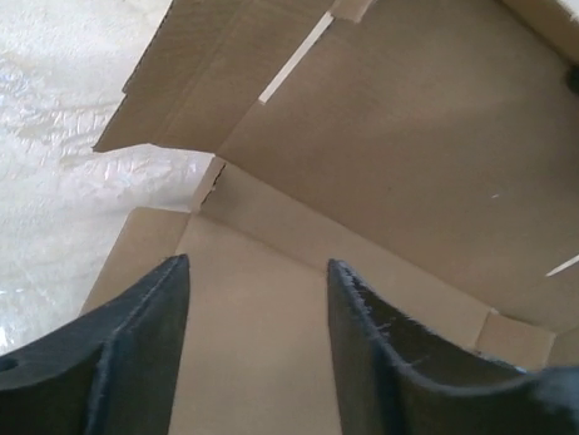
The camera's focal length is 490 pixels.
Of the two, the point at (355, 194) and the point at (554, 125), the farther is the point at (355, 194).
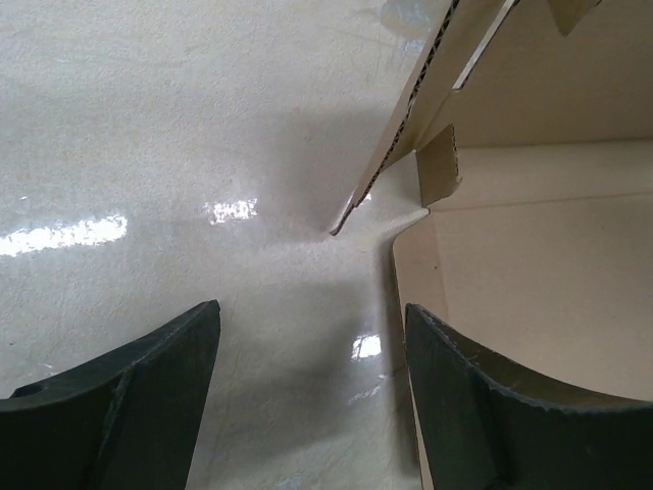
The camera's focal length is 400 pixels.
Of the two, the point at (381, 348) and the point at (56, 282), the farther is the point at (381, 348).
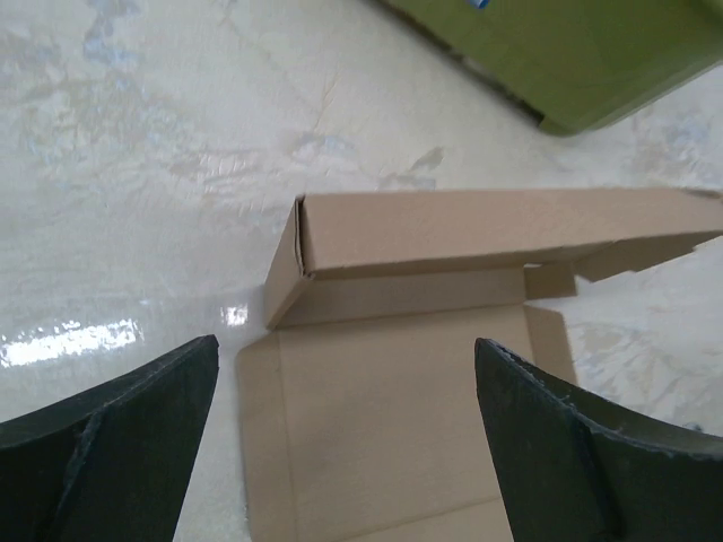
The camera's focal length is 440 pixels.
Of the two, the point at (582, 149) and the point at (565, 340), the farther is the point at (582, 149).
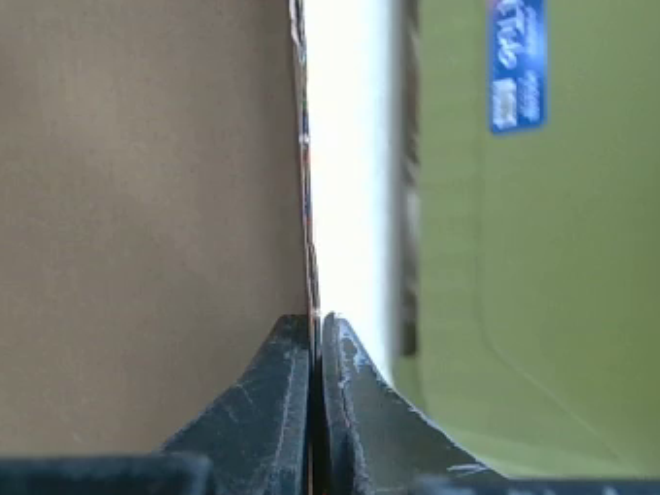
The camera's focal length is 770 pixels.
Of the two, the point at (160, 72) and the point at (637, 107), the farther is the point at (637, 107).
